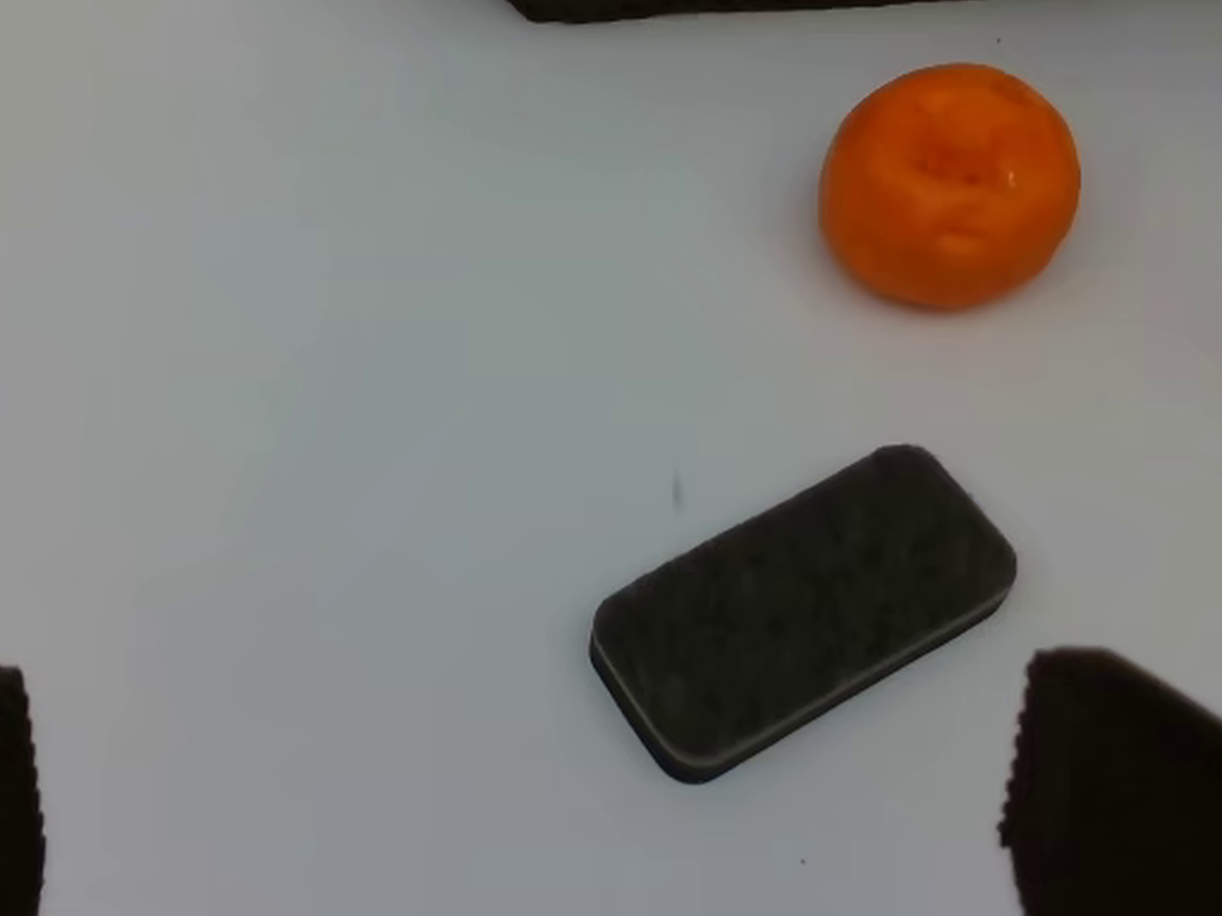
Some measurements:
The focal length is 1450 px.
Where would you grab the eraser, its right or left side, to pull it in toward the middle of the image?
left
Using the usual image convention with the origin at the top-left corner, which has a smaller row index: the eraser or the orange located at [950, 185]?
the orange
To centre the eraser by extending the frame, which side should I extend, left or right?
right
